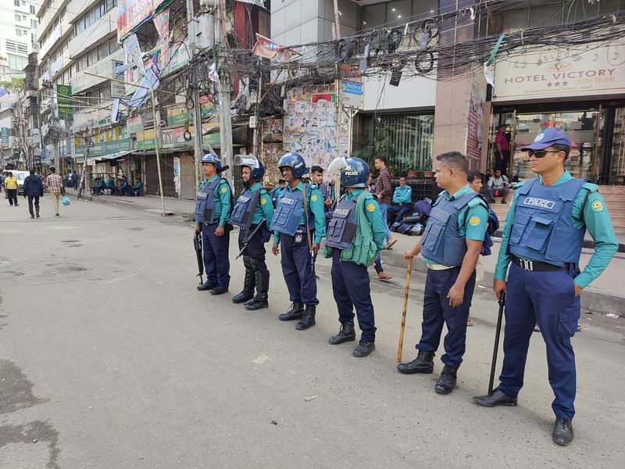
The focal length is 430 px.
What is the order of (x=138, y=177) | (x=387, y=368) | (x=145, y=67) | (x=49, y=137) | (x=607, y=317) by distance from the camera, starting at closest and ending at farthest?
(x=387, y=368), (x=607, y=317), (x=145, y=67), (x=138, y=177), (x=49, y=137)

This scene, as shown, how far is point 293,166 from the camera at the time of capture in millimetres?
4500

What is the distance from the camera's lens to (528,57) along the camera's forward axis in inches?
502

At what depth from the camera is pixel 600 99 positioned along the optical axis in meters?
12.6

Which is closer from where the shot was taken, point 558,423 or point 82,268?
point 558,423

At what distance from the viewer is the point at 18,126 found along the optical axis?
179 ft

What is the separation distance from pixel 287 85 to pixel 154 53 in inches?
436

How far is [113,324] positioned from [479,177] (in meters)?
4.24

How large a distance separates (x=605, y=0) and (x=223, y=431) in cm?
1514

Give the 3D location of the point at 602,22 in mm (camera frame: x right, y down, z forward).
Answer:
(5579, -4077, 8281)

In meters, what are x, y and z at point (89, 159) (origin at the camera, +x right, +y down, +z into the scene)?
(-17.65, -5.97, 34.09)

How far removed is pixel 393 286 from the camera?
6.63 metres

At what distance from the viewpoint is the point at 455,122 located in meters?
12.6

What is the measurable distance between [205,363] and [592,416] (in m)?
2.90

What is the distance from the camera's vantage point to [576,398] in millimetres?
3176

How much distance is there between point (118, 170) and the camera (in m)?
31.1

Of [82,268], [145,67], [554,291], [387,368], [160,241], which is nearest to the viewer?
[554,291]

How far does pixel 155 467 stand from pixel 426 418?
1684 mm

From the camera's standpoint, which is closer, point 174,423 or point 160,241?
point 174,423

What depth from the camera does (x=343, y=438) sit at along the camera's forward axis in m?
2.61

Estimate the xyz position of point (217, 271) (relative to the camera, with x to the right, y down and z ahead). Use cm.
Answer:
(-127, 49, 574)

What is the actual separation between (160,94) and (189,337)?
2226 centimetres

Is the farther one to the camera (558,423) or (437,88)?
(437,88)
